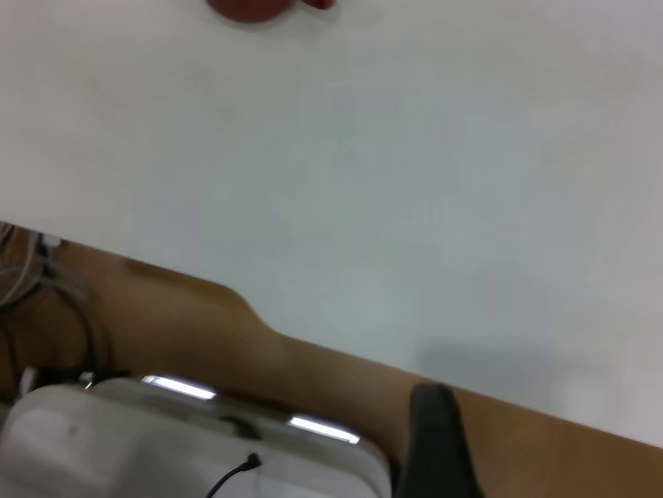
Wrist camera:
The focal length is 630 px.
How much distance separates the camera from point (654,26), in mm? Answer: 512 millimetres
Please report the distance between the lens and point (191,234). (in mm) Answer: 543 millimetres
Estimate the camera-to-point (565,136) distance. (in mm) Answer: 514 millimetres
